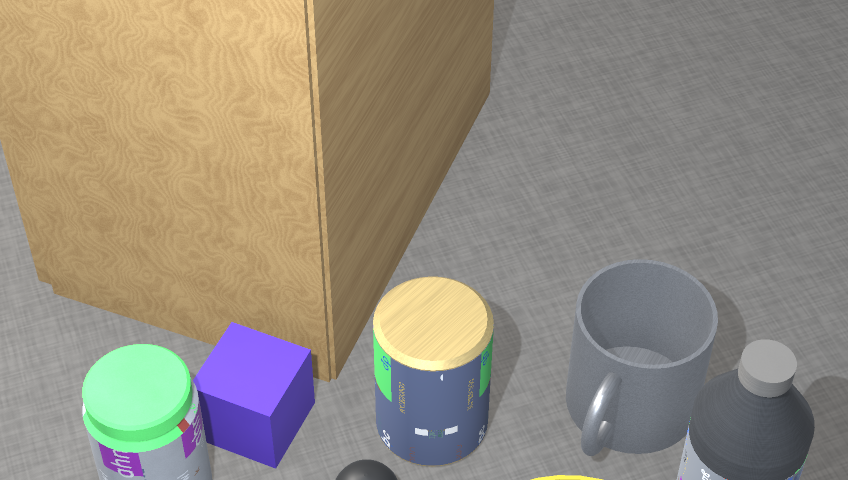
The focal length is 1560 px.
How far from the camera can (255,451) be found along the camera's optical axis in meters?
1.01

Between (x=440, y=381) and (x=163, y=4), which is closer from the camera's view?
(x=163, y=4)

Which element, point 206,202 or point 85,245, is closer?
point 206,202

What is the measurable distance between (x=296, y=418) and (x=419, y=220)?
20.3 centimetres

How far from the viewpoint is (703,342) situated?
39.86 inches

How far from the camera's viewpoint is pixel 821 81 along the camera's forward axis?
4.146ft

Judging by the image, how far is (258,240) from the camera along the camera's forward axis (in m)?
0.97

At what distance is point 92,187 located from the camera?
3.286 ft

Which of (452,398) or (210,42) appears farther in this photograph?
(452,398)

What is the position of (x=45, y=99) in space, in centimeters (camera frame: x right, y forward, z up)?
(-23.1, 95.5, 8.6)

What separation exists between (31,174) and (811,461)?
541 millimetres

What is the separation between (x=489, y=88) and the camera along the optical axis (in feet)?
4.09

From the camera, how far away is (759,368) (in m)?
0.85

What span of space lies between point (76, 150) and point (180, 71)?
0.13 metres

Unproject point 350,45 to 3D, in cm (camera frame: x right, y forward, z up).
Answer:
(-4.2, 89.4, 11.1)

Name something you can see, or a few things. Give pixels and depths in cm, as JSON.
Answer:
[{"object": "block", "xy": [255, 394], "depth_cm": 98.1}, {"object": "mug", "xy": [640, 331], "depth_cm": 106.2}]

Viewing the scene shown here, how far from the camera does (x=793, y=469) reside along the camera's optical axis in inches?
34.70

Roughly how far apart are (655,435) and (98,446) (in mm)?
352
